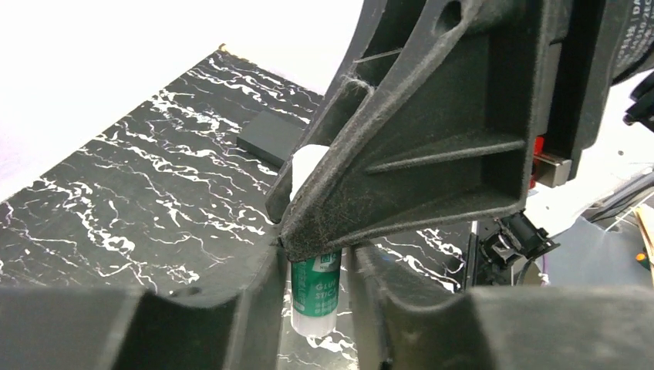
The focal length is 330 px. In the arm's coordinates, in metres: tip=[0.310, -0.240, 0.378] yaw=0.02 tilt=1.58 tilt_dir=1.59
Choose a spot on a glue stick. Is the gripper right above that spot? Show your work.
Glue stick: pixel (316, 271)
Where the gripper would land: (315, 227)
Offset right in the picture ≈ -0.003 m
Offset up in the picture ≈ -0.029 m
Picture right, in the arm's axes = (cos(yaw), sin(yaw)) = (cos(0.02), sin(0.02)) = (1.000, 0.020)
Picture up, in the arm's axes = (-sin(yaw), cos(yaw)) = (-0.020, 1.000)
Move = offset right · picture right + offset up · picture up = -0.003 · (1.000, 0.020) + (-0.029) · (-0.020, 1.000) = (-0.002, -0.029) m
New position = tip + move = (0.310, -0.240) + (-0.002, -0.029) = (0.308, -0.269) m
Length of the move = √((-0.002)² + (-0.029)²) = 0.029 m
Lined up (within 0.02 m)? 0.029 ≥ 0.02, so no
